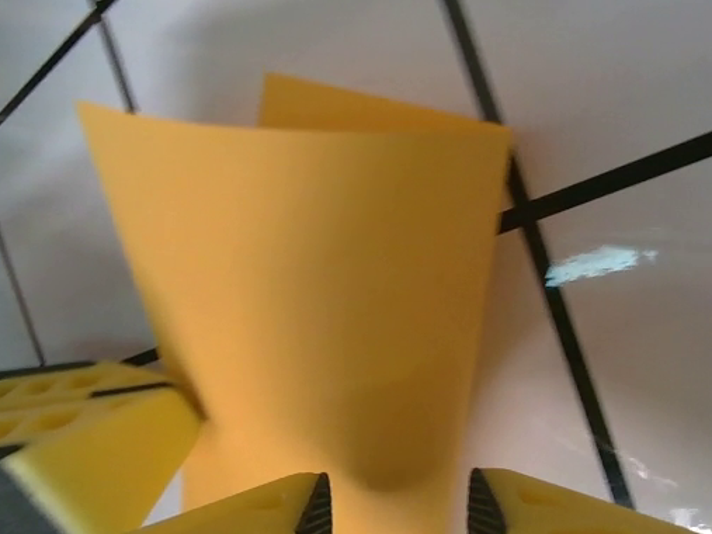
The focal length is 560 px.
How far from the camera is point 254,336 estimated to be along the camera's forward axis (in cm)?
13.3

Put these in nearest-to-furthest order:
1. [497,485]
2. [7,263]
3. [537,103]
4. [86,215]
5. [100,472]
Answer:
[497,485] < [537,103] < [100,472] < [86,215] < [7,263]

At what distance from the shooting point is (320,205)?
118mm

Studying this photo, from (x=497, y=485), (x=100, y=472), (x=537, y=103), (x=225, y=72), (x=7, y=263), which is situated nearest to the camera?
(x=497, y=485)

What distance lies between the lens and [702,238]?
0.090 m

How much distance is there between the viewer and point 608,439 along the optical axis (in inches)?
4.06

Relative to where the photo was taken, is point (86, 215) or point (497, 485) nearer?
point (497, 485)

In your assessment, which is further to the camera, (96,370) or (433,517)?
(96,370)

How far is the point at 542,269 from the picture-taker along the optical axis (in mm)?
106

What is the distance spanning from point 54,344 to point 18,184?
60mm

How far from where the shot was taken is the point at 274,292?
0.419 ft

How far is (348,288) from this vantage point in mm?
121

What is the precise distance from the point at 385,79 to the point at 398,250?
37 millimetres

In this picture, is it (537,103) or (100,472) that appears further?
(100,472)

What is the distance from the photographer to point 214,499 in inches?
6.35

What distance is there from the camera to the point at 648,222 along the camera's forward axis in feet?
0.311

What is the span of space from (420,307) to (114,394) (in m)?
0.085

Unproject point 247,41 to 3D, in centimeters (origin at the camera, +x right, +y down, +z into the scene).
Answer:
(-2.6, -5.5, 14.0)

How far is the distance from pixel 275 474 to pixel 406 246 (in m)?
0.071

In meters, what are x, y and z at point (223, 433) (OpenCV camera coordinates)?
(-0.035, 0.044, 0.148)

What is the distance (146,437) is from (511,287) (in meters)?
0.094

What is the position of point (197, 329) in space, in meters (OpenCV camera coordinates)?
(-0.040, 0.016, 0.142)

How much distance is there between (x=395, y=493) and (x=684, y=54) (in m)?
0.107
